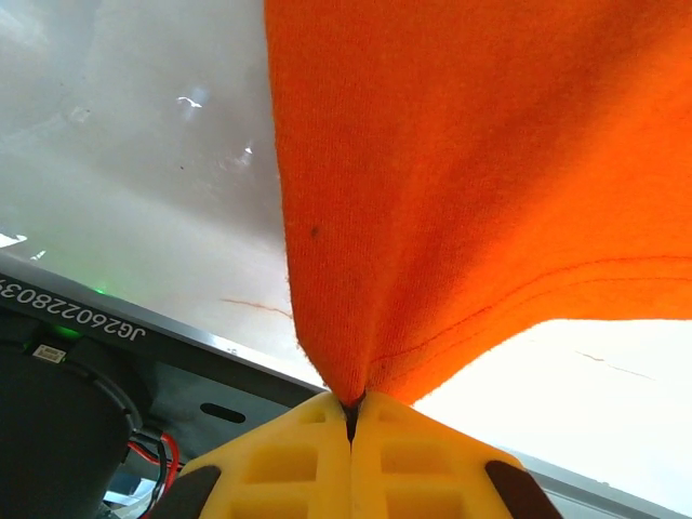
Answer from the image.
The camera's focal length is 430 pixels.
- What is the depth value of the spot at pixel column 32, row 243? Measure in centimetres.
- I'd estimate 11.9 cm.
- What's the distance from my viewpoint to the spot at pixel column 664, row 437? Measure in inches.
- Close to 6.6 in.
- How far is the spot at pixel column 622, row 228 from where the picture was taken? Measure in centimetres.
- The depth is 11.2 cm.
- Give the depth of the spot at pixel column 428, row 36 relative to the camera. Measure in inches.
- That's 3.4 in.
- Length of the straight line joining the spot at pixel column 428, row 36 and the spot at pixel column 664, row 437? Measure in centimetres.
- About 18.0 cm apart.
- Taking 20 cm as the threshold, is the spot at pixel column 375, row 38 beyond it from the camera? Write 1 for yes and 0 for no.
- 0
